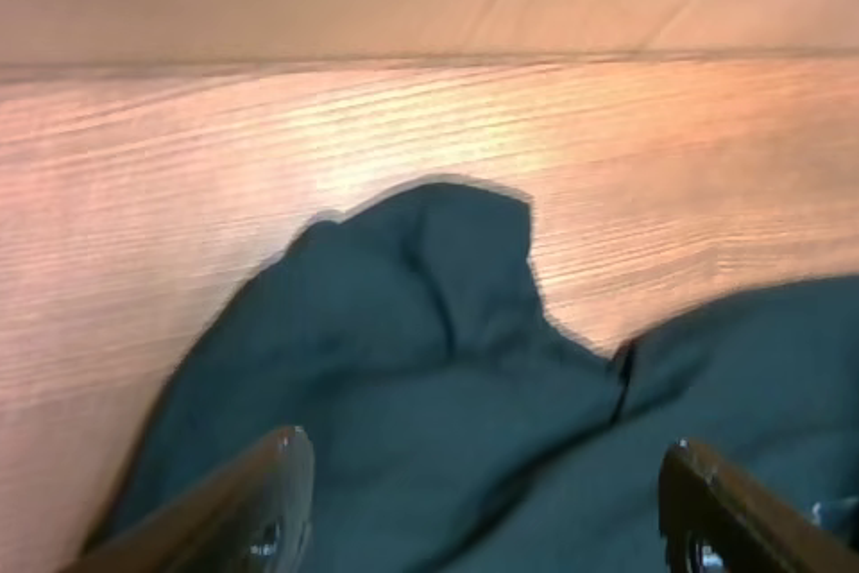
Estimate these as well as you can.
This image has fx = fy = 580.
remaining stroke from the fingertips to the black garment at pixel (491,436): 7.6 inches
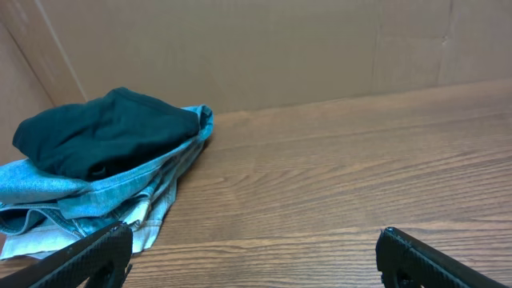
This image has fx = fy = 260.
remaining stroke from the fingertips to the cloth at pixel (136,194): 6.8 inches
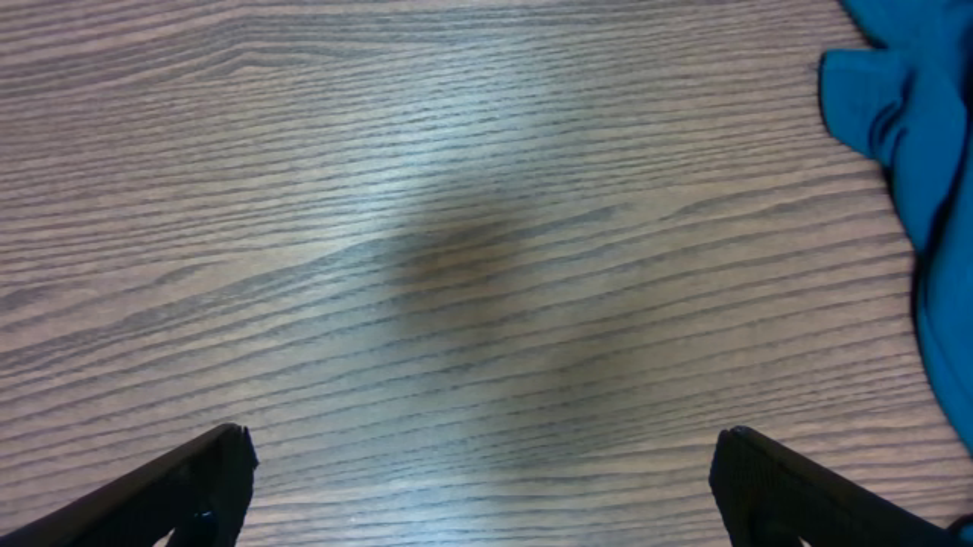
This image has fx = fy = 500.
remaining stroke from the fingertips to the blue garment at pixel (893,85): 5.9 inches
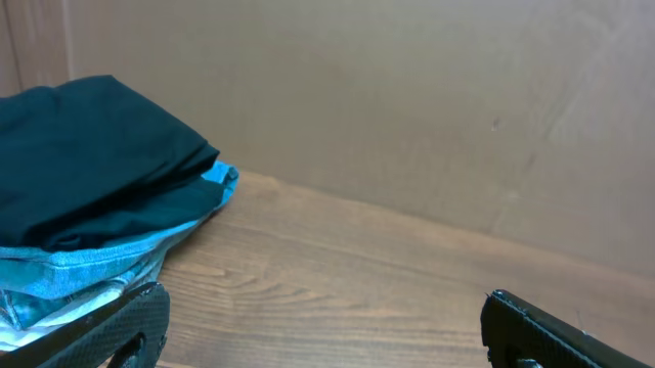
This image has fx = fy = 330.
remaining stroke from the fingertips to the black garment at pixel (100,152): 7.9 inches
